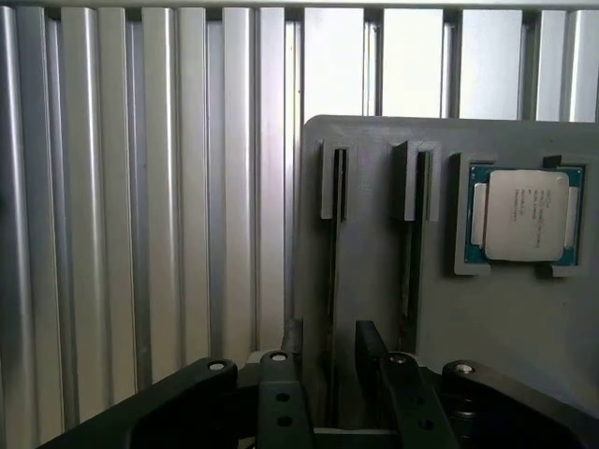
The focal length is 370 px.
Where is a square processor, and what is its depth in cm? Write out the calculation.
Pixel: (522, 210)
Edges: (468, 213), (577, 216)
Size in the image = sqrt((577 - 468)^2 + (216 - 213)^2) = 109 px
Real size ≈ 5.1 cm
Distance from the camera = focal length * real size / size in the image = 370 * 5.1 / 109 = 17.3 cm
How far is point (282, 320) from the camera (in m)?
0.194
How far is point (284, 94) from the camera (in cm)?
18.7
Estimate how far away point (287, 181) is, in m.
0.190
